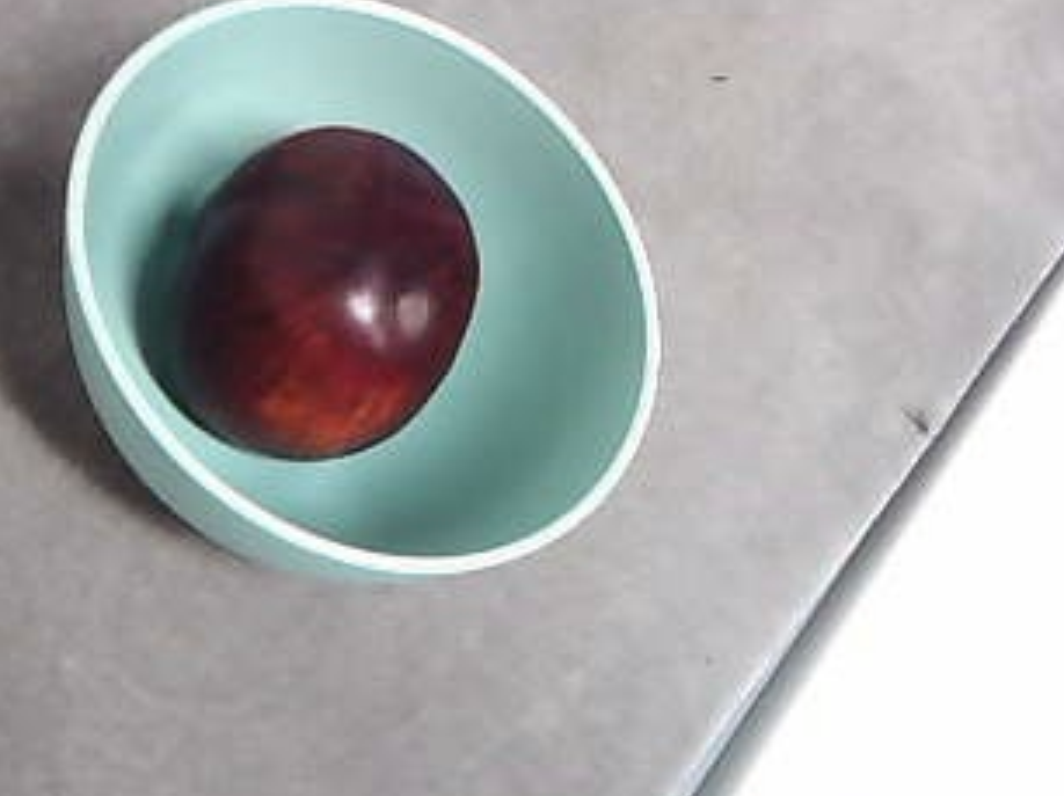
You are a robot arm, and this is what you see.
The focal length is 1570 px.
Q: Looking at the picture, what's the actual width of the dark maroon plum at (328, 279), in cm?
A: roughly 5.4 cm
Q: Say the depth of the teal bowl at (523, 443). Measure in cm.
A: roughly 32.7 cm
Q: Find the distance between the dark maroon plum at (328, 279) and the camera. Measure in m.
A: roughly 0.285 m
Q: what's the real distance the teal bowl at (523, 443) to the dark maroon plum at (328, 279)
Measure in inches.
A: roughly 2.5 in
